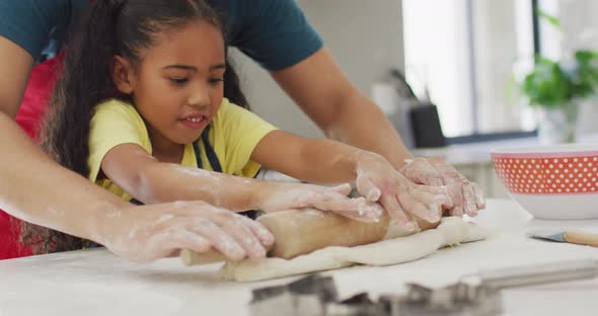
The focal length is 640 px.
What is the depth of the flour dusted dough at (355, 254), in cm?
72.4
